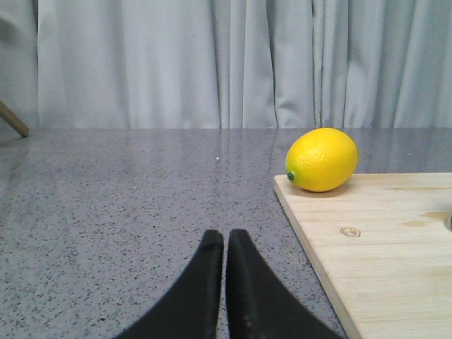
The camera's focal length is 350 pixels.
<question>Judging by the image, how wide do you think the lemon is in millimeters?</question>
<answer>Roughly 76 mm</answer>
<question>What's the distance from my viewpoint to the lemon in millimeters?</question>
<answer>Roughly 355 mm</answer>
